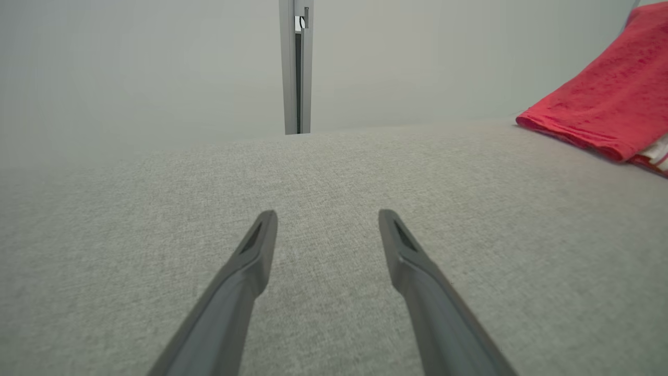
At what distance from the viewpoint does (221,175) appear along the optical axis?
0.668 ft

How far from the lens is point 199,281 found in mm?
118

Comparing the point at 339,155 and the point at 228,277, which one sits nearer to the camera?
the point at 228,277

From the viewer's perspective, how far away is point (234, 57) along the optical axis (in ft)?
1.63

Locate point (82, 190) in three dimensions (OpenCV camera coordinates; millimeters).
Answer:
(-187, -7, 180)

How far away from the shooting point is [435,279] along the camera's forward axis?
0.07m

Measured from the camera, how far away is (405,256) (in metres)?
0.08

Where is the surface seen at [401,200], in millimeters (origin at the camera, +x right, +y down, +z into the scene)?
(47, 0, 179)

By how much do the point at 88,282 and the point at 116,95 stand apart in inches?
20.48

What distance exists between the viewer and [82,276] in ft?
0.38

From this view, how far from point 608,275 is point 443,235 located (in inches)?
3.56

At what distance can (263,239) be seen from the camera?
8.7 centimetres

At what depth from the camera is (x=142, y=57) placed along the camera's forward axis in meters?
0.45

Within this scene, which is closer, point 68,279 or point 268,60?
point 68,279

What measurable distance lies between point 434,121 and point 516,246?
0.66 metres

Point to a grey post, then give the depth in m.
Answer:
(296, 67), 0.553 m

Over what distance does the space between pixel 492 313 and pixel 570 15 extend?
976 mm

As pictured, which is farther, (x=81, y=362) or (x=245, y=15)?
(x=245, y=15)

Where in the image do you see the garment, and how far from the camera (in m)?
(605, 98), 0.331 m
